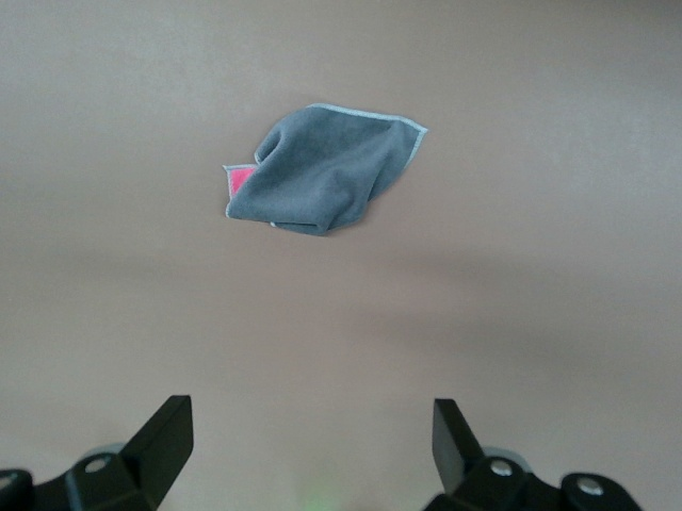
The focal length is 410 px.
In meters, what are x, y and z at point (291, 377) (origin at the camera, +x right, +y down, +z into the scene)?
(-0.076, 0.175, 0.598)

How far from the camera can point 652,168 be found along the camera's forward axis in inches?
20.36

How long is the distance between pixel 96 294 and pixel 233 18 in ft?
1.340

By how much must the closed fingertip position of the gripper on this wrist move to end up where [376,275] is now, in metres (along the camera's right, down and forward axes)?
(0.055, -0.035, 0.395)

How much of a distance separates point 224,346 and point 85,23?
44.1 cm

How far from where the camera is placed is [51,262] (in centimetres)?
56.2

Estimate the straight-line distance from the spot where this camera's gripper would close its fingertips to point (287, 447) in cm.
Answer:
52.4

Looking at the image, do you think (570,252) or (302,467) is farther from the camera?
(302,467)

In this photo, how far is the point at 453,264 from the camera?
55.2cm

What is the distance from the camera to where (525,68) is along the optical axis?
0.492m

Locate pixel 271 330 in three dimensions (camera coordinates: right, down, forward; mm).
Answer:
(-102, 103, 581)

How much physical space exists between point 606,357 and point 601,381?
0.039 metres

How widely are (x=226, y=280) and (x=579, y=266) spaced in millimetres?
477

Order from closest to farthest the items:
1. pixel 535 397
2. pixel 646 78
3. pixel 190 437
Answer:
pixel 190 437, pixel 646 78, pixel 535 397

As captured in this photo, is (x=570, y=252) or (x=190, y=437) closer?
(x=190, y=437)

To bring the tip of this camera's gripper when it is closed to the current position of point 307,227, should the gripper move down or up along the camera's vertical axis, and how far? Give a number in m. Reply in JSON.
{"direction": "up", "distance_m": 0.099}

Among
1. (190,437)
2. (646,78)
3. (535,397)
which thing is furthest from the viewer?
(535,397)

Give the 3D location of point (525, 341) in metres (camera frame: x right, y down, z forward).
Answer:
(0.256, 0.118, 0.578)

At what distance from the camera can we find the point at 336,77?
500 millimetres

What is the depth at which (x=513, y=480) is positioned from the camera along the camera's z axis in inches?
3.91

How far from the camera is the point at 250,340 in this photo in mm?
585

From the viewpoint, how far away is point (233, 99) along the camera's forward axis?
50.8 centimetres

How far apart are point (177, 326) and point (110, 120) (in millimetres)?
284

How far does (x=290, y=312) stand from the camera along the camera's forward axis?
0.574m

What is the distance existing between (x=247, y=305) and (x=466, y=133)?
366 millimetres

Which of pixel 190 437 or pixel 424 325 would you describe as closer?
pixel 190 437

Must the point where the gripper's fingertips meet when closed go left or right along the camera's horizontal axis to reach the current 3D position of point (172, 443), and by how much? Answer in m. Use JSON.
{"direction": "left", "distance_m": 0.045}
